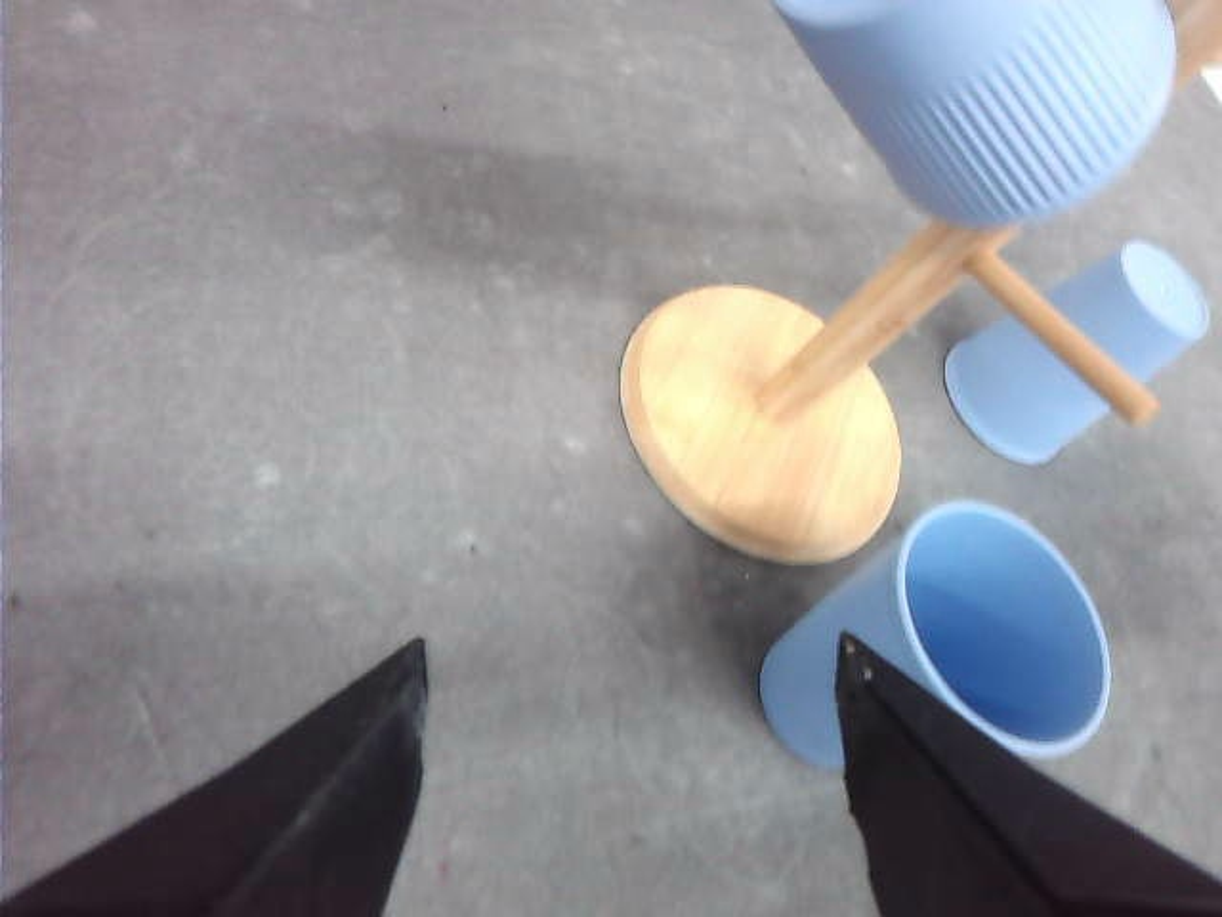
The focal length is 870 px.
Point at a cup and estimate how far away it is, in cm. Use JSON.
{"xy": [969, 602], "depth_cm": 33.6}
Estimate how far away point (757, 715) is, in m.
0.354
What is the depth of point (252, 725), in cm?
28.1
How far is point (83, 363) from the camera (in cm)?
31.4
